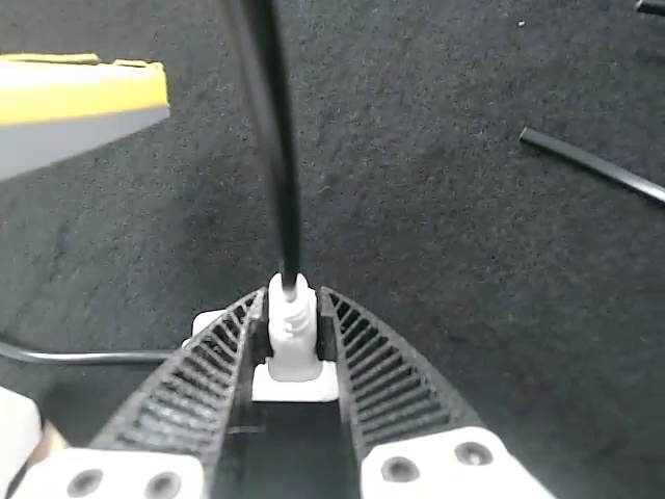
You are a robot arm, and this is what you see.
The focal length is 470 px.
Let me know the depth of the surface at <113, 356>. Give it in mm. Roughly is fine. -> Somewhere near 187 mm.
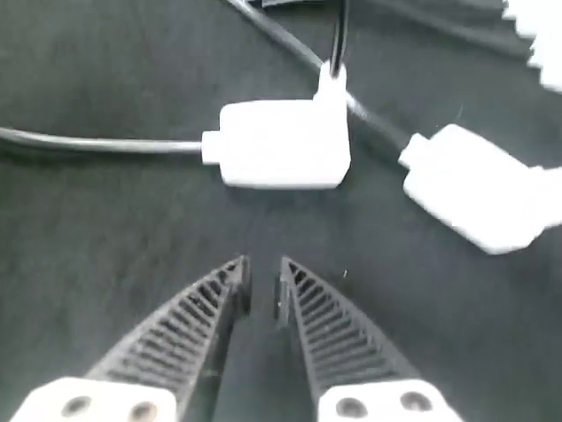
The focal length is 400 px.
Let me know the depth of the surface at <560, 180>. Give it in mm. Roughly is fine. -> Somewhere near 167 mm.
